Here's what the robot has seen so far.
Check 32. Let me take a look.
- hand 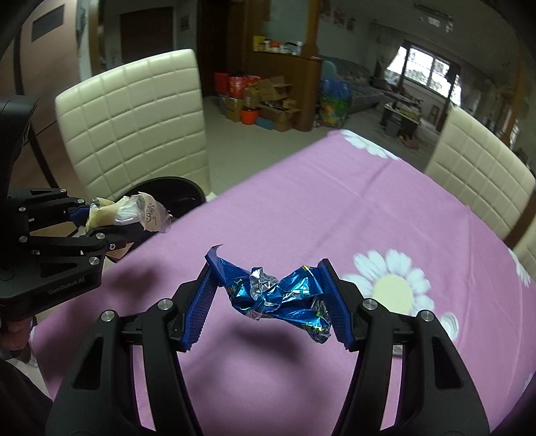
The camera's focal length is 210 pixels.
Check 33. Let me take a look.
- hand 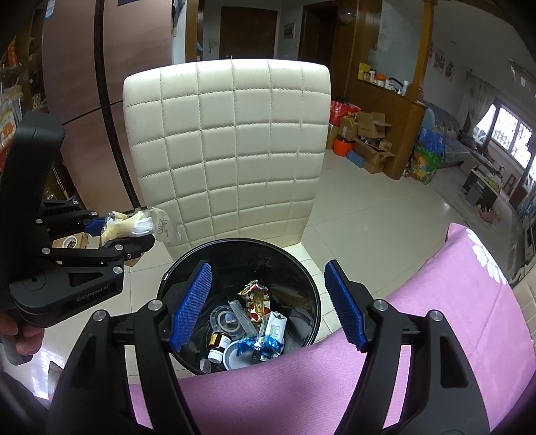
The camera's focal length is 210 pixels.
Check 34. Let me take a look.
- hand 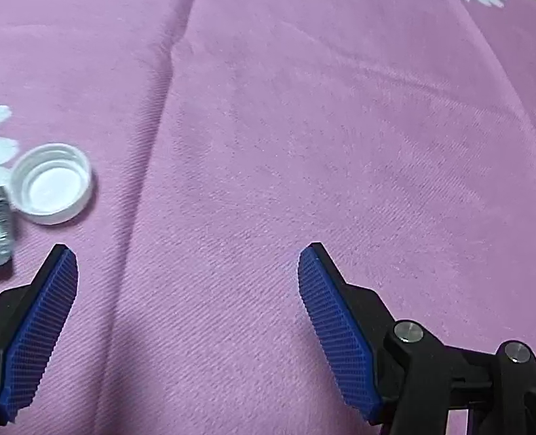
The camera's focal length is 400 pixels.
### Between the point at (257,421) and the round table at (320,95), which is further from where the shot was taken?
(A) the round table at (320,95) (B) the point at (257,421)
A

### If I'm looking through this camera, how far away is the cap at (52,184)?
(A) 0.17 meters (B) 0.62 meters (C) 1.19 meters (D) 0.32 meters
A

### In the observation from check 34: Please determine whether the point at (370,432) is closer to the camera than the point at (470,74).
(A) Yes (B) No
A

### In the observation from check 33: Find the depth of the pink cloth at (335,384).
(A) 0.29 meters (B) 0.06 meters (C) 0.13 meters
C

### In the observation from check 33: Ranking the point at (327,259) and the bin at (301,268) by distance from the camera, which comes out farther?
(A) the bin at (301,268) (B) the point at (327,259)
B

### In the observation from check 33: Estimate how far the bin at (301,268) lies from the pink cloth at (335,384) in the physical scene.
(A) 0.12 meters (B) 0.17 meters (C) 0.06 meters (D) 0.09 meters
B

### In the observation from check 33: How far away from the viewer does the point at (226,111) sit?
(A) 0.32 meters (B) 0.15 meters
A

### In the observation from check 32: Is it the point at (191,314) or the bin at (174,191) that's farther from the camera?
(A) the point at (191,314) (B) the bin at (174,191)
B

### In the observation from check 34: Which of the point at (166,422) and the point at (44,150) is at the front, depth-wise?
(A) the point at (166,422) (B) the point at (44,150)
A

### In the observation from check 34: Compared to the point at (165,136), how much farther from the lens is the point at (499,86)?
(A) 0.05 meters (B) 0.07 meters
B

